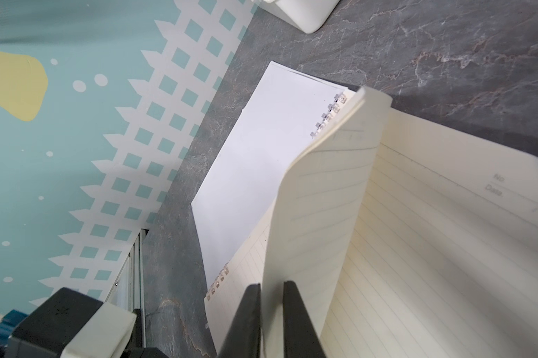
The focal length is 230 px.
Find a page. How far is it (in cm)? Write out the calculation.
Position in the image: (291, 97)
Endpoints: (199, 241), (308, 75)
Size in pixels = √((308 − 199)² + (241 − 75)²) = 199 px
Physical size ≈ 26.3 cm
Distance from the camera = focal length × physical size ÷ size in pixels = 230 × 26.3 ÷ 199 = 30.4 cm
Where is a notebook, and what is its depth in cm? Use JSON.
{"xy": [440, 244], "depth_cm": 13.2}
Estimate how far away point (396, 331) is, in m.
0.134
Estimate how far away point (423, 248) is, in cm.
13.8
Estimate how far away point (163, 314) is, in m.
0.360
